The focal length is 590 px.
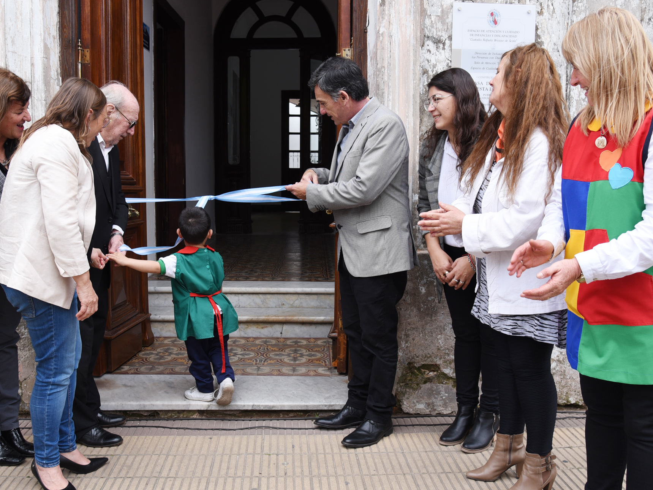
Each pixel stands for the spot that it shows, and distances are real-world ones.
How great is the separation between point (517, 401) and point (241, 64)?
8528 millimetres

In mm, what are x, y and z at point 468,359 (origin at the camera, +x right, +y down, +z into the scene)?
(698, 568, 2991)

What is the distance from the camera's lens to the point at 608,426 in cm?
205

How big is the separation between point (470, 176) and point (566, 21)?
144 centimetres

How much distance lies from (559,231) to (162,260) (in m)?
1.99

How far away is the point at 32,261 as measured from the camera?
222 centimetres

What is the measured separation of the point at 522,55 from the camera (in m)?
2.37

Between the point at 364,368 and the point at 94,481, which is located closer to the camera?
the point at 94,481

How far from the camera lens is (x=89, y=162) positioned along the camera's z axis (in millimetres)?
2456

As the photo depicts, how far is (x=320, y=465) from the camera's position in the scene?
9.04ft

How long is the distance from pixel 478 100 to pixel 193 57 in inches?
240

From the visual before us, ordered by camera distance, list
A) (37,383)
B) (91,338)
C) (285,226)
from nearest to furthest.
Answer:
(37,383) < (91,338) < (285,226)

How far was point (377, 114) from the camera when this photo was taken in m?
2.91

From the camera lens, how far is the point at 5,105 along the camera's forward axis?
2546 millimetres

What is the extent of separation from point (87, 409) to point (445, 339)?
197 centimetres

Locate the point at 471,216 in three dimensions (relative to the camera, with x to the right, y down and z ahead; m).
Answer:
(0.57, -0.11, 2.36)

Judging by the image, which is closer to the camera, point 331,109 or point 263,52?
point 331,109

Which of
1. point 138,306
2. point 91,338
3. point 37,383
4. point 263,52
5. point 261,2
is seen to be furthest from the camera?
point 263,52

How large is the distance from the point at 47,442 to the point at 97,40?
7.73 feet

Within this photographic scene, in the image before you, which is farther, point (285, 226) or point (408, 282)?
point (285, 226)

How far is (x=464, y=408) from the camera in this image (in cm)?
308

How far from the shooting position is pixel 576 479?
2691 millimetres

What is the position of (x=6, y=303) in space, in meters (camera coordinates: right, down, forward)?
(-1.54, 0.28, 2.75)
